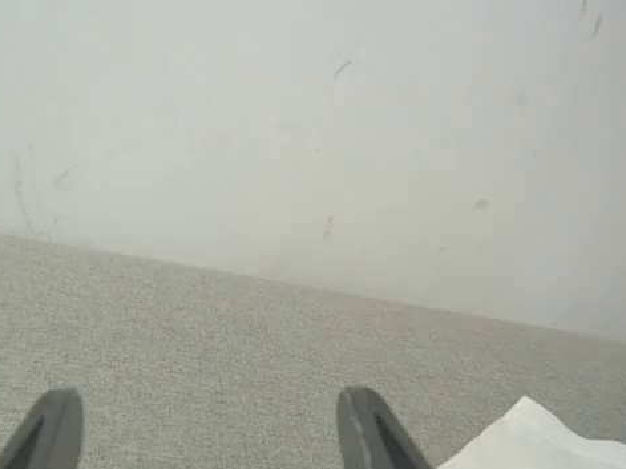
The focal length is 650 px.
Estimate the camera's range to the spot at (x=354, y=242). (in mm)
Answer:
about 605 millimeters
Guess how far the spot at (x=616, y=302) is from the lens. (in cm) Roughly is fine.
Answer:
about 67 centimeters
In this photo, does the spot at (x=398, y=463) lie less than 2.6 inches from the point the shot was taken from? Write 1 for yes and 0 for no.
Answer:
0
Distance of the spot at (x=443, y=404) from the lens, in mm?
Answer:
about 342 millimeters
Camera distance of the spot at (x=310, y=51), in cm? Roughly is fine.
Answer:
about 53 centimeters
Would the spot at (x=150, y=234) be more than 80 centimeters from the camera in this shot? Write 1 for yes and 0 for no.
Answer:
0
